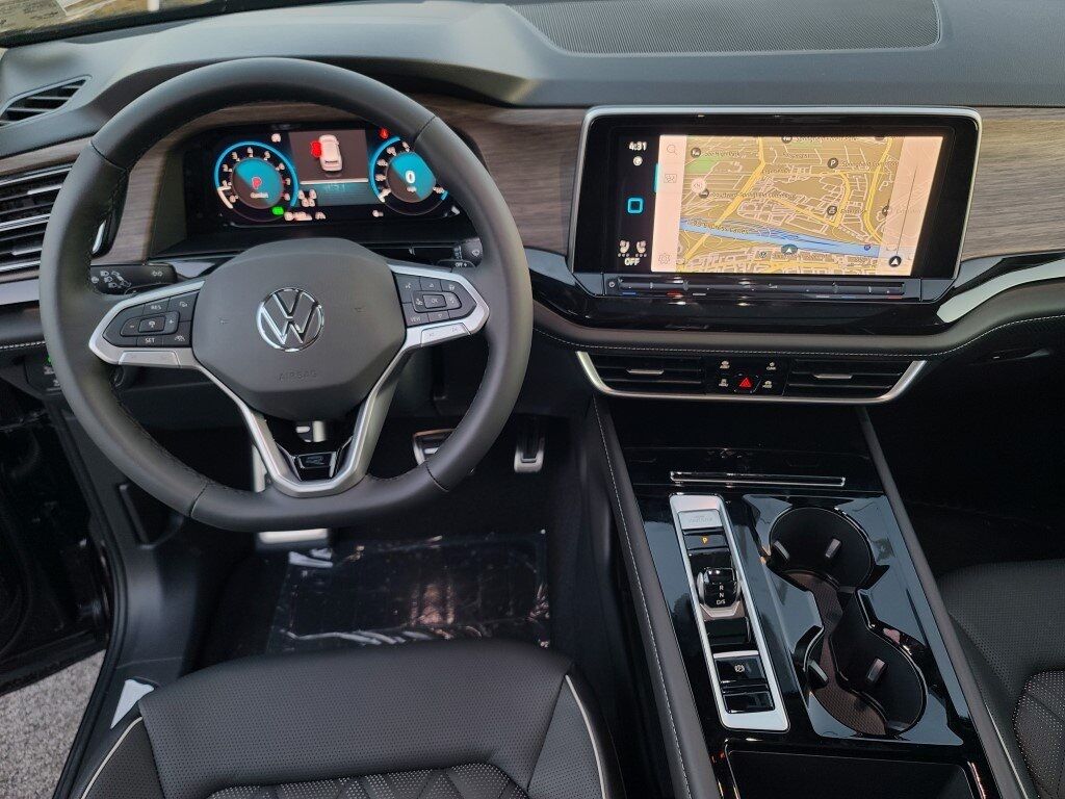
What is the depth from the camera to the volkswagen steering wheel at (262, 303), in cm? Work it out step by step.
Edge pixels: (40, 294), (531, 294)
True size parallel to the image plane ≈ 39.1 cm
Size in pixels = 531 - 40 = 491 px
Focal length ≈ 770 px
Distance from the camera = focal length * true size / size in pixels = 770 * 39.1 / 491 = 61.3 cm
